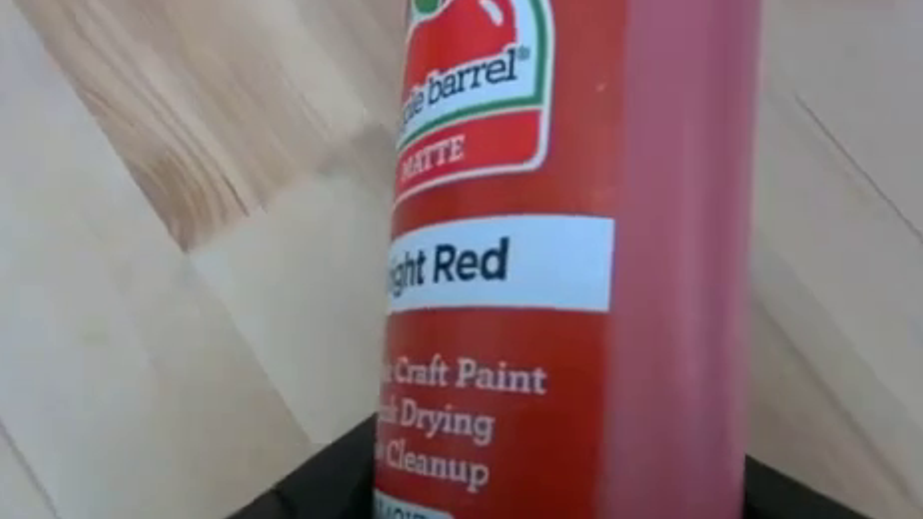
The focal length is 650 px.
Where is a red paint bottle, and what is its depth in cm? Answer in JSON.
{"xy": [560, 306], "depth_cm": 6.4}
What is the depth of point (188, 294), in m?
0.118
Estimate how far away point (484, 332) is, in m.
0.066
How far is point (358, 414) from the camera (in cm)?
11.4
